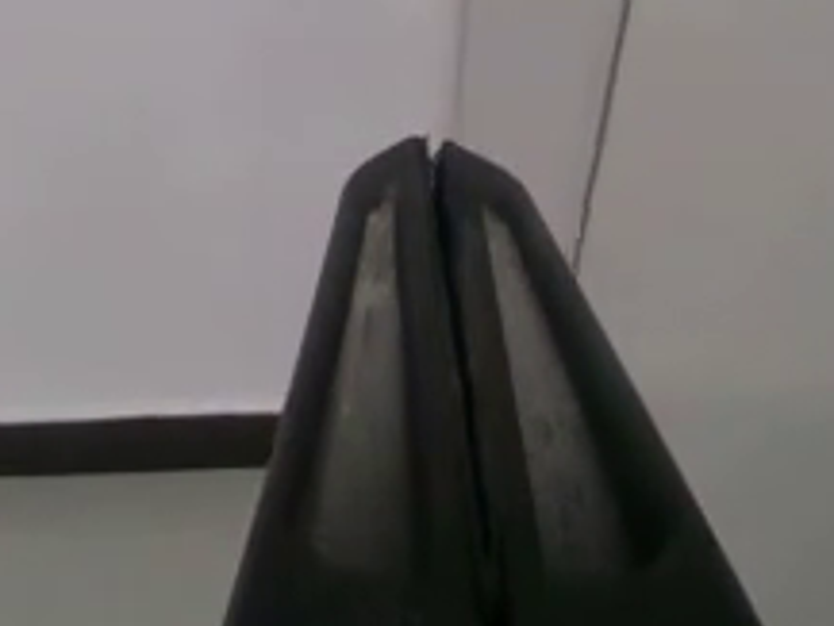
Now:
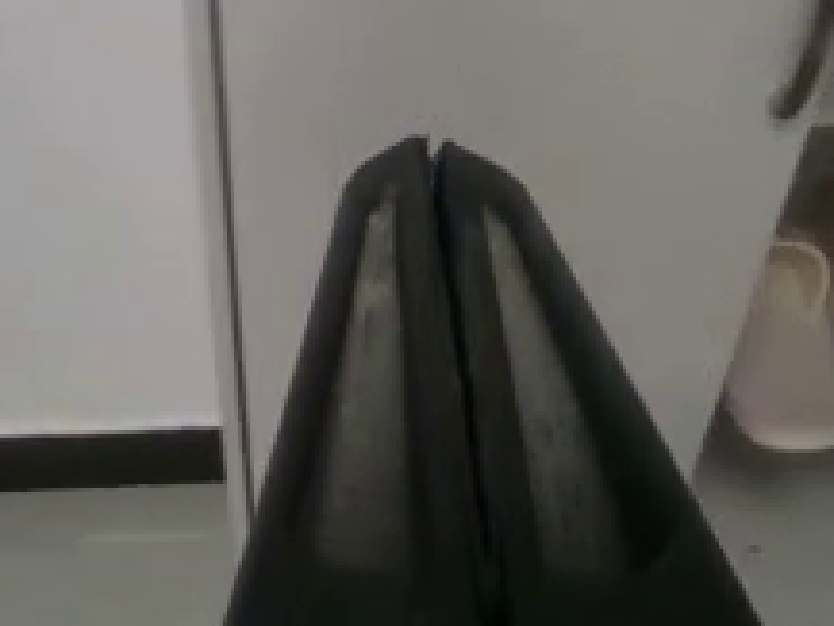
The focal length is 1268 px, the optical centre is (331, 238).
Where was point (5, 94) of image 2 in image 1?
[250, 73]
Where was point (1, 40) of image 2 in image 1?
[255, 20]
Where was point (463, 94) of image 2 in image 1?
out of view
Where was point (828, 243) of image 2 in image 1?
out of view
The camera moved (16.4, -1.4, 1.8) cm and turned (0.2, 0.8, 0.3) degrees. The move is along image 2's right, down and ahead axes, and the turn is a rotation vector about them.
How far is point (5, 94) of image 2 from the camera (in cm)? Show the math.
Same point in image 1: (250, 73)
Lens distortion: small
Without the rotation = (250, 73) rotated by (-0.2, -0.8, -0.3) degrees = (231, 78)
Parallax in x = 231 - 5 = 226 px
Pixels from centre = 231 - 331 = -100 px
Depth = (focal length * move right - pixels from centre * move ahead) / parallax = (1268 * 16.4 - (-100) * 1.8) / 226 = (20795.2 - (-180)) / 226 = 20975.2 / 226 = 92.8 cm
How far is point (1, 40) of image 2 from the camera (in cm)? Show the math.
Same point in image 1: (255, 20)
Lens distortion: small
Without the rotation = (255, 20) rotated by (-0.2, -0.8, -0.3) degrees = (236, 25)
Parallax in x = 236 - 1 = 235 px
Pixels from centre = 236 - 331 = -95 px
Depth = (focal length * move right - pixels from centre * move ahead) / parallax = (1268 * 16.4 - (-95) * 1.8) / 235 = (20795.2 - (-171)) / 235 = 20966.2 / 235 = 89.2 cm
